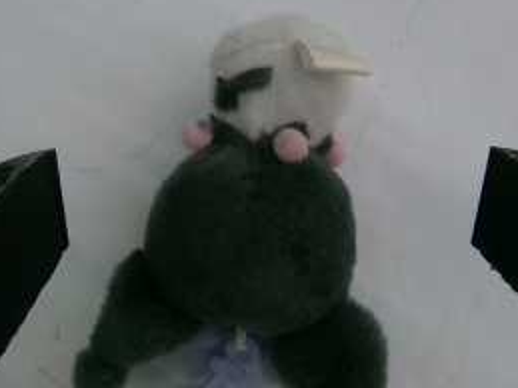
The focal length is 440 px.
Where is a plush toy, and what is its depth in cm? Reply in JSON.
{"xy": [245, 263], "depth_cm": 11.3}
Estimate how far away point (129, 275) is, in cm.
13.3
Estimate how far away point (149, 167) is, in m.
0.172
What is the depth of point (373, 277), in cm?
15.9
